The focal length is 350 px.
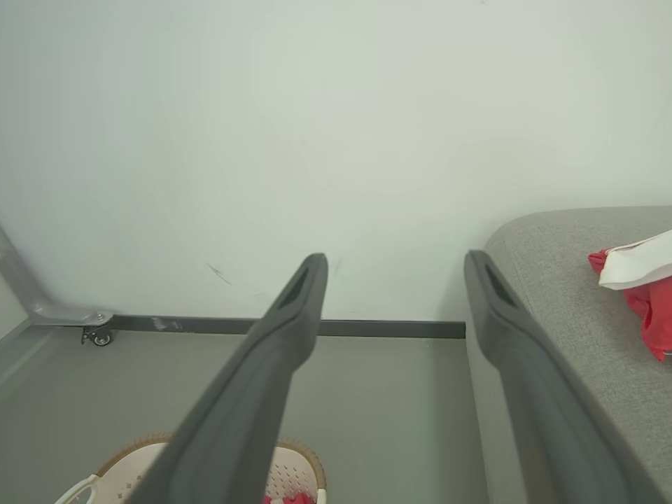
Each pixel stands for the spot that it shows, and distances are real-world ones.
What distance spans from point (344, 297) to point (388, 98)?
39.1 centimetres

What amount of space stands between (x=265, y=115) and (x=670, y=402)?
0.568m

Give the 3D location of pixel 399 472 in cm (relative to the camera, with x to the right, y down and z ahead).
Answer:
(9.7, 33.7, 51.9)

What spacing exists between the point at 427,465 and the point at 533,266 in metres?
0.361

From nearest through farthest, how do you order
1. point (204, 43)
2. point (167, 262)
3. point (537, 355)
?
point (537, 355) → point (204, 43) → point (167, 262)

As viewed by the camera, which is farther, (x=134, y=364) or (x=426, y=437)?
(x=134, y=364)

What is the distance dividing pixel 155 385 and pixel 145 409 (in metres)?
0.055

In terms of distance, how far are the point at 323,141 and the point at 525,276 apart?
355 millimetres

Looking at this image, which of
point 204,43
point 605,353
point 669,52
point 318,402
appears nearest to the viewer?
point 605,353

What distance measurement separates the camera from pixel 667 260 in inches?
8.21

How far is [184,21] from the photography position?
49.6 cm

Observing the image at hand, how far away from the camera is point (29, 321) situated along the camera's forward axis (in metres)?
0.854

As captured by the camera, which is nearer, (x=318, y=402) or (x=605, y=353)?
(x=605, y=353)

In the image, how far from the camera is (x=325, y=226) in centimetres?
63.0

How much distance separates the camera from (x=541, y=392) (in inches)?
2.36

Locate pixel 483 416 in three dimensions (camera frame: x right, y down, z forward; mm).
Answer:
(168, 188, 377)

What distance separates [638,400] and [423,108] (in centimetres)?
41.7

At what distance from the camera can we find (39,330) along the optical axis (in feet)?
2.937

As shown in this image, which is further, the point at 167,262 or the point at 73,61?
the point at 167,262

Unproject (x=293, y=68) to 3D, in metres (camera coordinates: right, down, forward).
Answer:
(-0.059, -0.261, 0.495)

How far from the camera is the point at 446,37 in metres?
0.425

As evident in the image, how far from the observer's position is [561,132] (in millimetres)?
447

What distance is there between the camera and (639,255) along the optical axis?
0.810 ft
